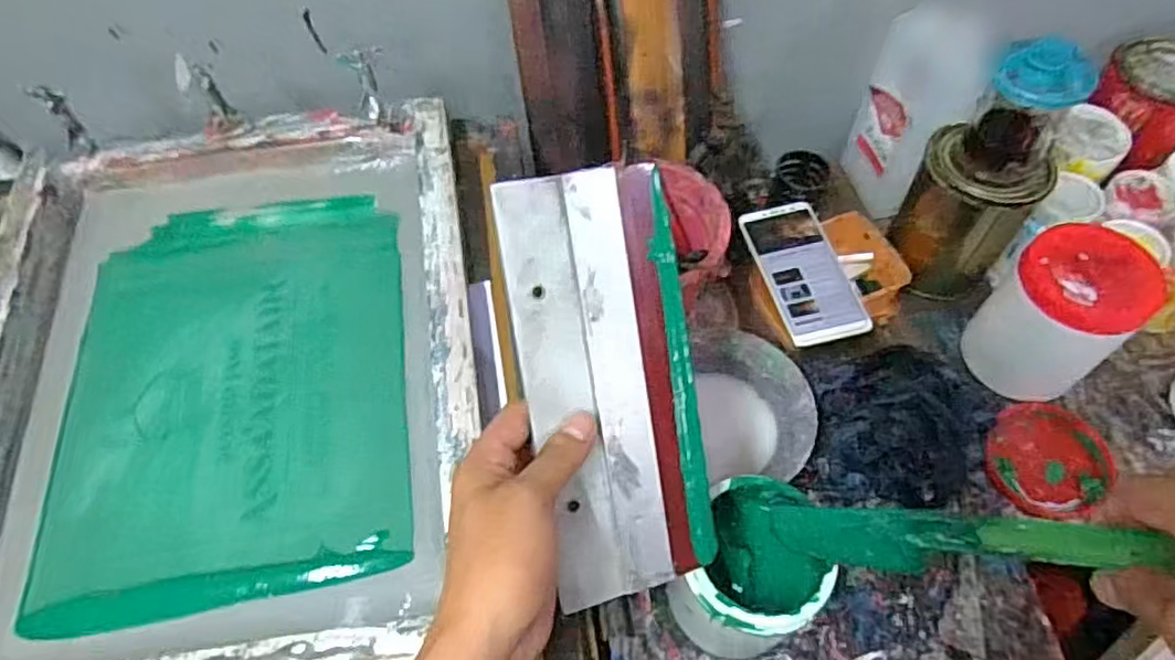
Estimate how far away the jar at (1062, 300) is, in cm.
60.7
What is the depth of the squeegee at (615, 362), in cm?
39.2
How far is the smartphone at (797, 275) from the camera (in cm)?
66.6
